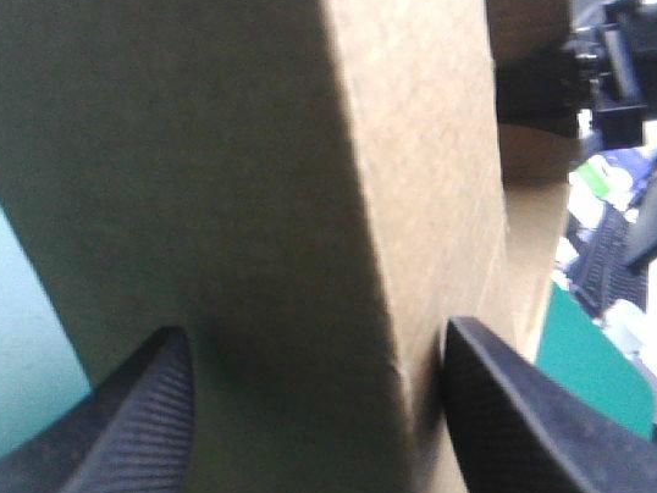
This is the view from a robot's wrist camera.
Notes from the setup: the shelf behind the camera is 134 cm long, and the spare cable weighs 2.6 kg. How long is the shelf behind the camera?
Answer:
134 cm
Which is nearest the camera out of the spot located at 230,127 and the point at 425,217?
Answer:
the spot located at 230,127
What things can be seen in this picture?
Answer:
Two dark gripper fingers, a large brown box-like object, a teal surface, some black equipment and a blurry pile of clutter.
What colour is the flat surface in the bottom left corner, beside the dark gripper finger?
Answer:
Pale blue-green
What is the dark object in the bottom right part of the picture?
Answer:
It is one of the gripper's fingers, with a rounded tip.
